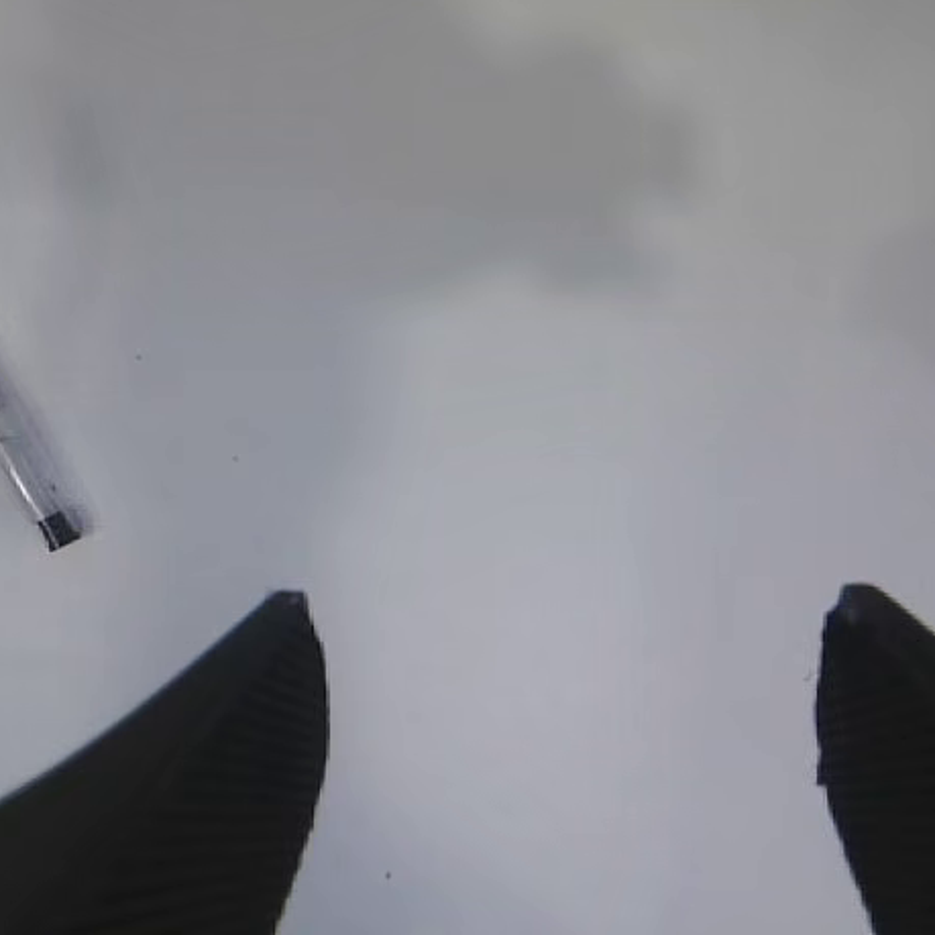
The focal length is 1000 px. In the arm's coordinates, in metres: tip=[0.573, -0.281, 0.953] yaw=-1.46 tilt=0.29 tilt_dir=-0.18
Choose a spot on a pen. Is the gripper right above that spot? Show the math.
Pen: at (1, 424)
Where the gripper would land: (509, 412)
Gap right in the picture ≈ -0.134 m
Gap up in the picture ≈ -0.001 m
Picture right, in the arm's axes = (cos(yaw), sin(yaw)) = (cos(-1.46), sin(-1.46)) = (0.111, -0.994)
Picture up, in the arm's axes = (-sin(yaw), cos(yaw)) = (0.994, 0.111)
Move = gap right × picture right + gap up × picture up = -0.134 × (0.111, -0.994) + (-0.001) × (0.994, 0.111) = (-0.016, 0.133) m
Goal = tip + move = (0.573, -0.281) + (-0.016, 0.133) = (0.557, -0.148) m
Distance to move = √((-0.016)² + 0.133²) = 0.134 m
Lined up (within 0.02 m)? 0.134 ≥ 0.02, so no
